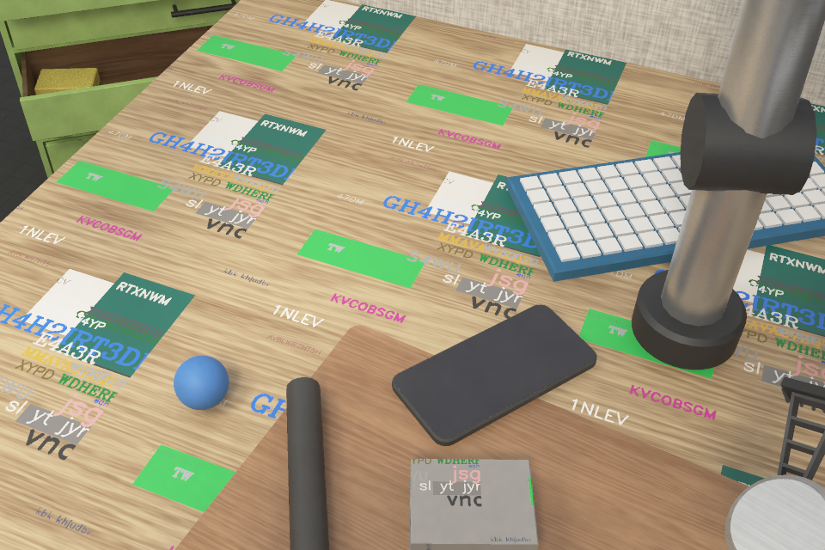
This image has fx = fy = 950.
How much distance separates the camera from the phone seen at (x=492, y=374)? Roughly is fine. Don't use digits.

seventy-two centimetres

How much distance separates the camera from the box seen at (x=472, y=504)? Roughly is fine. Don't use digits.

sixty-one centimetres

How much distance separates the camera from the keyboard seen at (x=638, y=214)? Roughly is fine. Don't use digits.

eighty-four centimetres

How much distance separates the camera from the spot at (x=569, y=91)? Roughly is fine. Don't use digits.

one hundred one centimetres

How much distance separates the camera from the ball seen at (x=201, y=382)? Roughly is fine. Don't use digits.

sixty-seven centimetres

